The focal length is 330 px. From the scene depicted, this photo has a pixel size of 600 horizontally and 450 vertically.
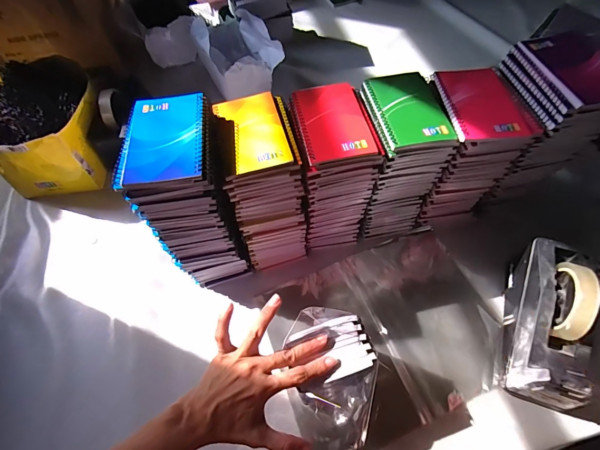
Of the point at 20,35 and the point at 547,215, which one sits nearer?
the point at 547,215

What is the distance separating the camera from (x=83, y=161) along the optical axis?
0.594 m

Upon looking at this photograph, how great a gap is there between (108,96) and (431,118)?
1.858 ft

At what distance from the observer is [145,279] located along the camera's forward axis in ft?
1.809

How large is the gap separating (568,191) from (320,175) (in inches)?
18.55

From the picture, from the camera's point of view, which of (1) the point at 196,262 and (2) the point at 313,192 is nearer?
(2) the point at 313,192

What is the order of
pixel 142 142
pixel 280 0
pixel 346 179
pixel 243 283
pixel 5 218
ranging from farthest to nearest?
pixel 280 0 > pixel 5 218 > pixel 243 283 > pixel 346 179 > pixel 142 142

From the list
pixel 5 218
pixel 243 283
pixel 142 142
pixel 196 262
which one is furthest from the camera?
pixel 5 218

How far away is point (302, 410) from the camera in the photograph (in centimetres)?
44.5

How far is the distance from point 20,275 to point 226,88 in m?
0.512

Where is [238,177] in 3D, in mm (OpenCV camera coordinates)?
(-72, -55, 378)

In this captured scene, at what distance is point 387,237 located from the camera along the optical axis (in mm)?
562

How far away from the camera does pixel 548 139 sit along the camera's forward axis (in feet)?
1.365

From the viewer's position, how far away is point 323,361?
0.348 meters

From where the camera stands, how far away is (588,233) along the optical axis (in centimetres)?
59.7

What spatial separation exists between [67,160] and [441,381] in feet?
2.262

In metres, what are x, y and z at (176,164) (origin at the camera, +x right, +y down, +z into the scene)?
(-0.130, -0.064, 0.345)

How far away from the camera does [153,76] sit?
2.642 ft

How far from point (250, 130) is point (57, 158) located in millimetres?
375

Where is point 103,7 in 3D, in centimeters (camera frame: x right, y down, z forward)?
(-43.2, -47.8, 71.7)

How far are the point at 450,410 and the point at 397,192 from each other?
30.3 cm

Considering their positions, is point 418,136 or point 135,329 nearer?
point 418,136

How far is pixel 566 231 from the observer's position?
1.965 feet
